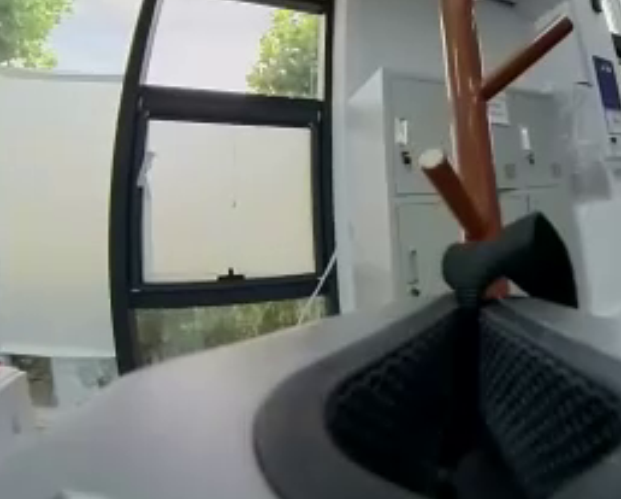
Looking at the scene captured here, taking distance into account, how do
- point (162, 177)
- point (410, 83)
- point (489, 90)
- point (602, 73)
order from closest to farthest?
point (489, 90) → point (410, 83) → point (162, 177) → point (602, 73)

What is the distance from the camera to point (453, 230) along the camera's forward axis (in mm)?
1209

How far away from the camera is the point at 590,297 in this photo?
1.329m

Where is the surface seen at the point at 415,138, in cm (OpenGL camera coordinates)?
(33.9, 36.7, -117.1)

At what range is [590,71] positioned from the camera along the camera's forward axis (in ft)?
6.555

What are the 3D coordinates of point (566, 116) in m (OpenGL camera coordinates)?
(1.255, 0.615, -1.424)

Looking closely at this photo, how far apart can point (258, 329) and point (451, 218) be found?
3.664 feet

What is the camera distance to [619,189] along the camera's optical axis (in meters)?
2.069

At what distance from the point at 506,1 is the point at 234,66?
1799mm

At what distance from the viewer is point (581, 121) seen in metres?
1.473

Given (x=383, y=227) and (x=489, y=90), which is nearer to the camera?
(x=489, y=90)

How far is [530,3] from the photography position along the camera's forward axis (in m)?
1.718

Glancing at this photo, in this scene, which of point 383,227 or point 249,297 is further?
point 249,297

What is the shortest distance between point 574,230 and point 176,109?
1923 mm

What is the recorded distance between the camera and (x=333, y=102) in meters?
1.810

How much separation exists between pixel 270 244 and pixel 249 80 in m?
0.824

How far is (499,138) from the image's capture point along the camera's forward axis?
1.245m

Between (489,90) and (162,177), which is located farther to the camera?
(162,177)

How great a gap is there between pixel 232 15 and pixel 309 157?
88.6 centimetres

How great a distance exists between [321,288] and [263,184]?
570 mm

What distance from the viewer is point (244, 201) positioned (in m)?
1.838

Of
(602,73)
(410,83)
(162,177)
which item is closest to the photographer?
(410,83)

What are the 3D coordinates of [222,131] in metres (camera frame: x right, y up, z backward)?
(-0.442, 0.535, -1.792)
